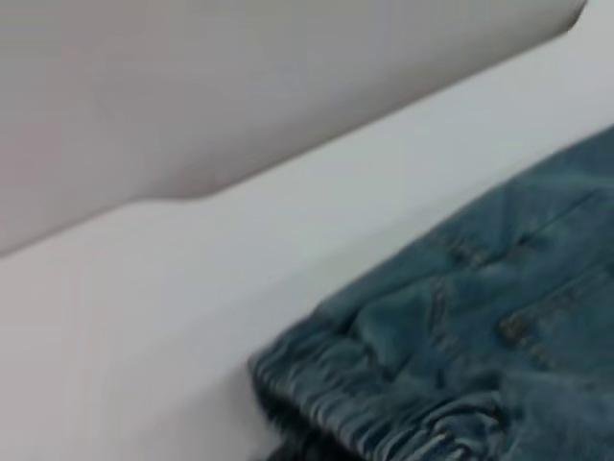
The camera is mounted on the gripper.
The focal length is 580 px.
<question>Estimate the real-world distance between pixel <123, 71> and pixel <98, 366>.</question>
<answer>around 16.6 cm</answer>
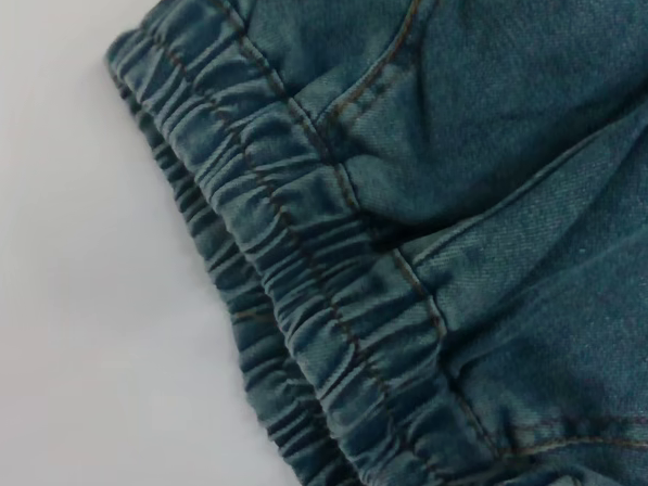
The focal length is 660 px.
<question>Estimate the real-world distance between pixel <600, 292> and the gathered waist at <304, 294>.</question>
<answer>around 9.2 cm</answer>
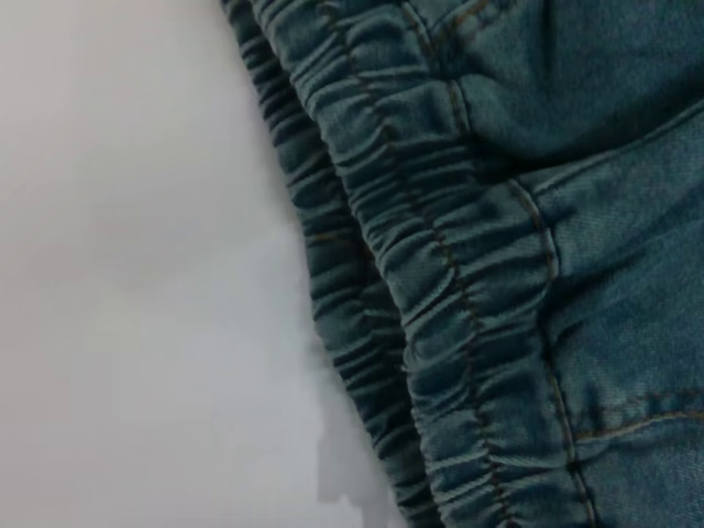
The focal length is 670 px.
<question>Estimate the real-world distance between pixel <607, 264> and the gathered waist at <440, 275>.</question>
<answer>around 4.6 cm</answer>
